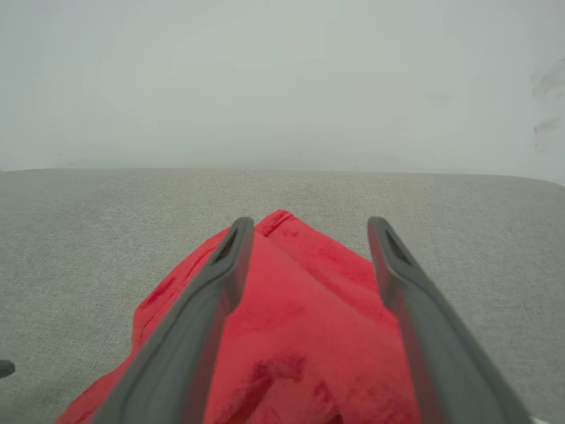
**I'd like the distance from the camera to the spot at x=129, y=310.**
The spot at x=129, y=310 sits about 0.262 metres away.

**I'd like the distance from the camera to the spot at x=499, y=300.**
The spot at x=499, y=300 sits about 0.232 metres away.

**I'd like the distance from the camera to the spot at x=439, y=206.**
The spot at x=439, y=206 sits about 0.341 metres away.

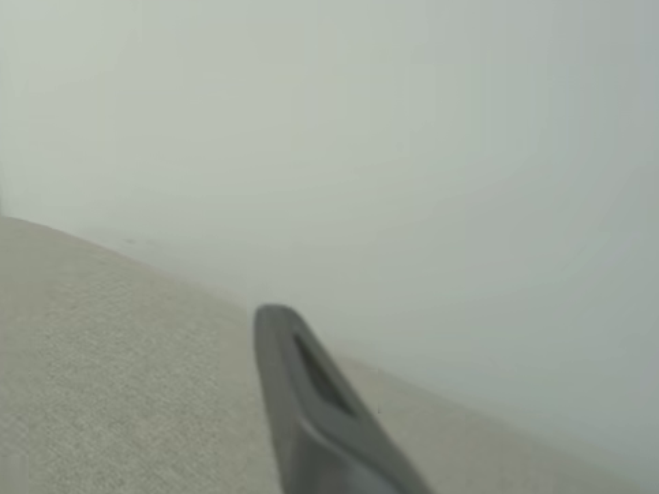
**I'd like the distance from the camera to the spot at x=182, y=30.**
The spot at x=182, y=30 sits about 0.694 metres away.

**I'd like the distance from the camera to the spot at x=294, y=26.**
The spot at x=294, y=26 sits about 0.637 metres away.

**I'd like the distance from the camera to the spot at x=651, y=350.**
The spot at x=651, y=350 sits about 0.574 metres away.

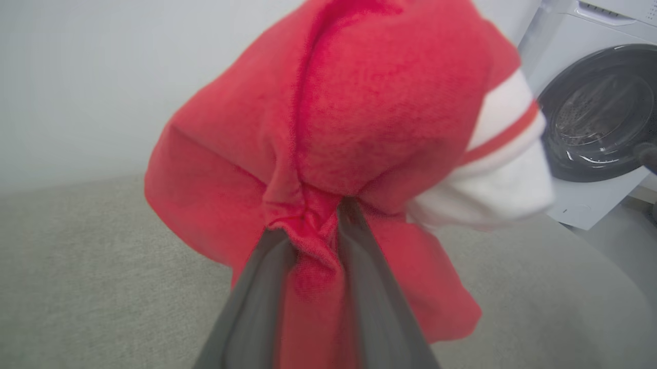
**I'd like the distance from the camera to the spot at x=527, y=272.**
The spot at x=527, y=272 sits about 0.320 metres away.

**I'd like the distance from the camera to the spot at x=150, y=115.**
The spot at x=150, y=115 sits about 0.449 metres away.

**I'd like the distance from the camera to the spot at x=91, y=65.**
The spot at x=91, y=65 sits about 0.369 metres away.

